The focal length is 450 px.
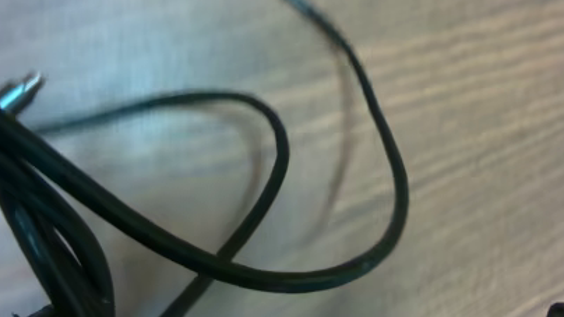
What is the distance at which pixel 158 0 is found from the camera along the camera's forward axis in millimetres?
203

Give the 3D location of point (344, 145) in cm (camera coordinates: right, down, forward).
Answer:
(3.1, -0.6, 22.4)

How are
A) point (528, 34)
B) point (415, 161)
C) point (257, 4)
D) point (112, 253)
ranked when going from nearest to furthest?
point (112, 253)
point (257, 4)
point (415, 161)
point (528, 34)

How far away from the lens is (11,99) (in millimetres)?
187

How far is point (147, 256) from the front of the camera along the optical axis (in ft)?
0.65

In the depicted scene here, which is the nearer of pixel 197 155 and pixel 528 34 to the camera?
pixel 197 155

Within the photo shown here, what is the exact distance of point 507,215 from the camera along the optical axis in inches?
9.86

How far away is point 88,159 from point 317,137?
0.10 meters

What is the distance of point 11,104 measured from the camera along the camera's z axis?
187mm

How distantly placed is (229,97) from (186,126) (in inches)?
0.93

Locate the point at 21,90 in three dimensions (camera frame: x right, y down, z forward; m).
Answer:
(-0.102, -0.027, 0.188)

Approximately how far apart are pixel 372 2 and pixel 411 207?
10.9 centimetres

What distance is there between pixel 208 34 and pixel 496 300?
0.689 ft

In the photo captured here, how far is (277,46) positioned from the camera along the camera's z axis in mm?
217

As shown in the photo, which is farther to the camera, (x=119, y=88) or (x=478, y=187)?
(x=478, y=187)

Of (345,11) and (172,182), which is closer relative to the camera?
(172,182)

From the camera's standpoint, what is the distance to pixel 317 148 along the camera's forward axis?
220 millimetres

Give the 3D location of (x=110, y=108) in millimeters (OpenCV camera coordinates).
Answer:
(-71, -21, 196)

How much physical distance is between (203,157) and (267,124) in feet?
0.11

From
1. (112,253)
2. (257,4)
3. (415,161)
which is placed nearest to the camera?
(112,253)

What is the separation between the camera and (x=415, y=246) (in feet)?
0.77

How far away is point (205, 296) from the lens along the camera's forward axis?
8.03 inches

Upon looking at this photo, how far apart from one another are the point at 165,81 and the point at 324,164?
82mm
